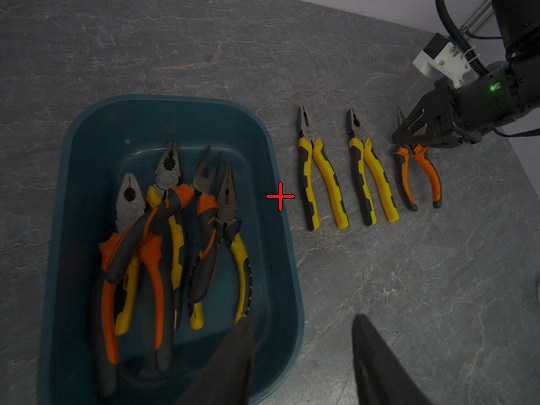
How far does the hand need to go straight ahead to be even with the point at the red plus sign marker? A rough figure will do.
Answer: 5 in
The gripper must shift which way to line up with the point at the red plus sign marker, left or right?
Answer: left
